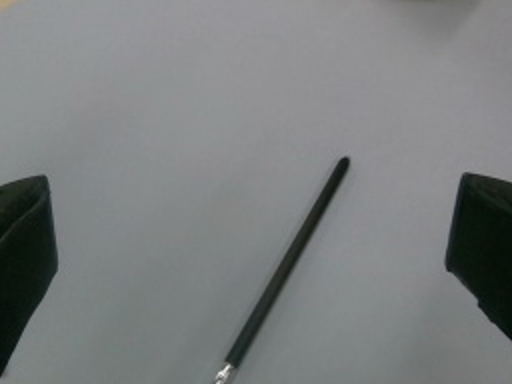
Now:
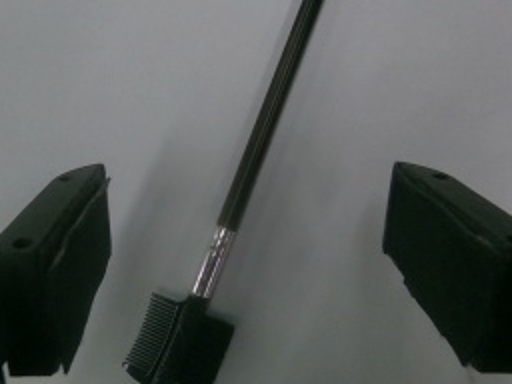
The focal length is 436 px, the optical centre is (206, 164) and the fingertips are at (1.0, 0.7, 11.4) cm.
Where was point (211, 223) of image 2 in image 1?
[219, 360]
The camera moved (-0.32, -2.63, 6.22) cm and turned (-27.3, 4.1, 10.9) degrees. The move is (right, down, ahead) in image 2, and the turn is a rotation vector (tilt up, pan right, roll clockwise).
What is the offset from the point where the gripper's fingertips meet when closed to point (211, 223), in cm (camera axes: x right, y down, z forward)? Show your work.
Same point in image 1: (219, 360)
Lens distortion: small
Corrected for the turn = (219, 360) rotated by (27.3, -4.1, -10.9) degrees = (202, 139)
Disparity in y = 139 - 223 = -84 px
Pixels from centre = 139 - 164 = -25 px
Depth = (focal length · move down - pixels from centre · move ahead) / disparity = (436 · (-2.63) - (-25) · 6.22) / (-84) = (-1146.68 - (-155.5)) / (-84) = -991.18 / (-84) = 11.8 cm
Right of the camera = (x - centre x) · depth / focal length = (211 - 206) · 11.8 / 436 = 0.1 cm
Down from the camera = (y - centre y) · depth / focal length = (223 - 164) · 11.8 / 436 = 1.6 cm
Offset = (right, down, depth) - fingertips = (0.1, 1.6, 11.8) - (1.0, 0.7, 11.4) = (-0.9, 0.9, 0.4) cm
Would the fingertips close on that exact spot? yes
